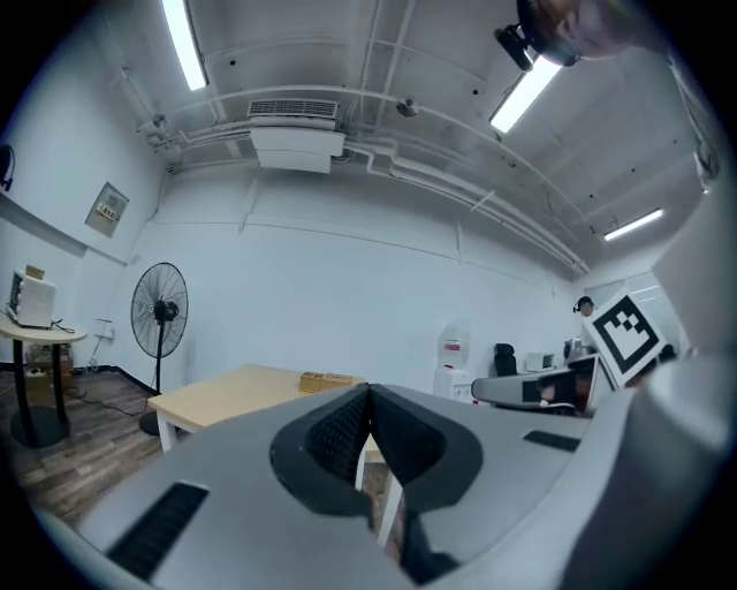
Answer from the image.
depth of the surface at column 483, row 289 - 2.1 m
the surface at column 381, row 346 ↔ the surface at column 443, row 225 distance - 1.8 m
measured depth of the surface at column 487, row 303 - 2.1 m
